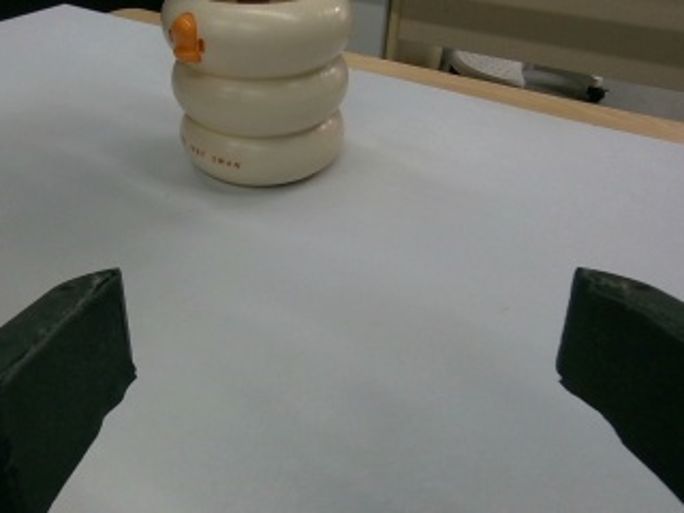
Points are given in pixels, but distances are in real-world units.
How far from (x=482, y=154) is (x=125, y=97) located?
0.918ft

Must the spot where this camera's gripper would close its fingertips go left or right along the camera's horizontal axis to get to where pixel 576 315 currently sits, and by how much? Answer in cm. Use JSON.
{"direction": "right", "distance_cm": 4.5}

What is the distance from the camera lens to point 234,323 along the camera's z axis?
20.0cm

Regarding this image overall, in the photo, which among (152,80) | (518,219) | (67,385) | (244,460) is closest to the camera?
(67,385)

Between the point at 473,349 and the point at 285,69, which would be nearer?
the point at 473,349

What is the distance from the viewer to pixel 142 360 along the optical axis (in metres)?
0.182

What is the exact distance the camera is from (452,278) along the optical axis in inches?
9.11

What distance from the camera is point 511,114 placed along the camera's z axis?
376 mm

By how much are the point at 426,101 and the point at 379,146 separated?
0.090 m

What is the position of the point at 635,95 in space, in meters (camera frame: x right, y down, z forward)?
(1.073, -0.593, 1.790)

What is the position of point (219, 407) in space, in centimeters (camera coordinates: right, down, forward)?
(-4.6, 5.6, 17.0)

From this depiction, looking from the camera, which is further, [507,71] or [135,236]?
[507,71]

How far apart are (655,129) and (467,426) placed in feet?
1.194

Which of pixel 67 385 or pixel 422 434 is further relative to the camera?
pixel 422 434

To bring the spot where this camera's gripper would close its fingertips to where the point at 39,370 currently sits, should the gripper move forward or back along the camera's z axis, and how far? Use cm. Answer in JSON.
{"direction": "back", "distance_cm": 5.3}

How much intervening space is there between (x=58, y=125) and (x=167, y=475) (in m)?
0.284

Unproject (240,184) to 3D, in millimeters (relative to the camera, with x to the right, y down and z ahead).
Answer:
(-62, -44, 279)

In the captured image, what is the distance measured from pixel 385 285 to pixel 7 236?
0.655 feet

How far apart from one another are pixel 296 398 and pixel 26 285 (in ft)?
0.461

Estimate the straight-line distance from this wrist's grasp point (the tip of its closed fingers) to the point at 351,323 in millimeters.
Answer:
96

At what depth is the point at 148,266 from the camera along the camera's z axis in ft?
0.730

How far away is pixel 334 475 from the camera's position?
156 mm

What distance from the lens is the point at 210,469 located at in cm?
15.3

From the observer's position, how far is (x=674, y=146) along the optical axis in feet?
1.143

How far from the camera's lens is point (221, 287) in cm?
21.6

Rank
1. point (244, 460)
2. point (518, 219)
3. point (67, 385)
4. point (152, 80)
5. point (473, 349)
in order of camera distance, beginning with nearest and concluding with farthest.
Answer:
point (67, 385)
point (244, 460)
point (473, 349)
point (518, 219)
point (152, 80)

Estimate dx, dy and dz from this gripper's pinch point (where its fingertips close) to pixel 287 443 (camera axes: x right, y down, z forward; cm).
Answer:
(-1.9, 6.0, 5.0)
